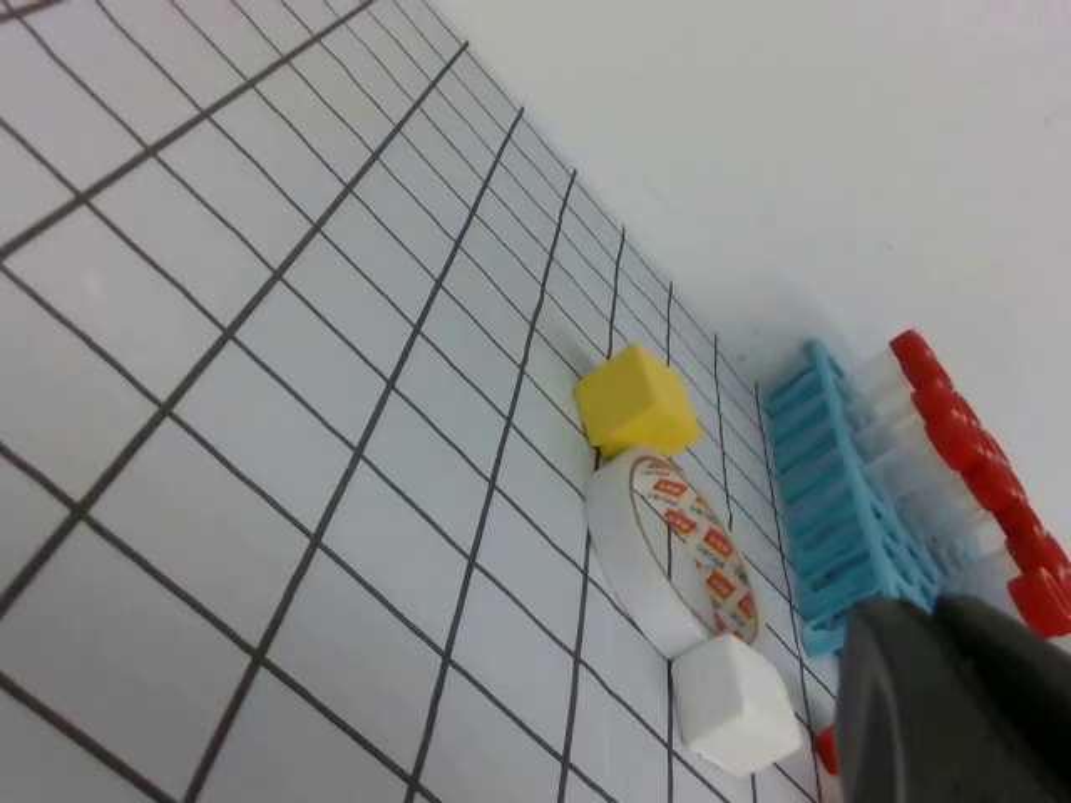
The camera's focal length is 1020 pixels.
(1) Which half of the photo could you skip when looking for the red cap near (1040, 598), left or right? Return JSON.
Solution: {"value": "left"}
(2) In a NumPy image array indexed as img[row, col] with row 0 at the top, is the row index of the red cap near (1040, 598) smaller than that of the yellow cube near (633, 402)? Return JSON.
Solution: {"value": "no"}
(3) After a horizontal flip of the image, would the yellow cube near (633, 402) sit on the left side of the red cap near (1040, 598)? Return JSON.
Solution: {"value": "no"}
